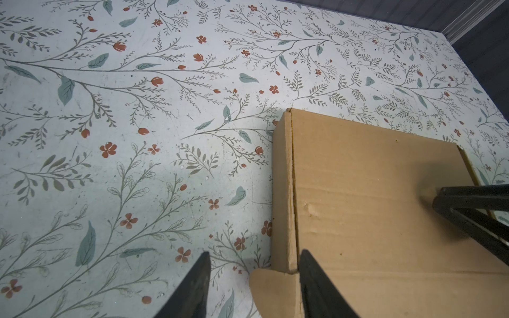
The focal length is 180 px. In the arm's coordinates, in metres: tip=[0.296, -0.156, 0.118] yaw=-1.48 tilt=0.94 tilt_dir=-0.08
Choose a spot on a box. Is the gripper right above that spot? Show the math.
Box: pixel (359, 177)
Spot straight below the gripper: (230, 257)
Gap right in the image ≈ 0.135 m
Gap up in the image ≈ 0.074 m
Image right, in the arm's axes = (cos(yaw), sin(yaw)) = (cos(-1.48), sin(-1.48)) = (0.091, -0.996)
Image up, in the arm's axes = (-sin(yaw), cos(yaw)) = (0.996, 0.091)
Move = gap right × image right + gap up × image up = 0.135 × (0.091, -0.996) + 0.074 × (0.996, 0.091) = (0.086, -0.128) m
Target = tip + move = (0.296, -0.156) + (0.086, -0.128) = (0.382, -0.284) m
Length of the move = √(0.086² + (-0.128)²) = 0.154 m
Lined up (within 0.02 m)? 0.154 ≥ 0.02, so no
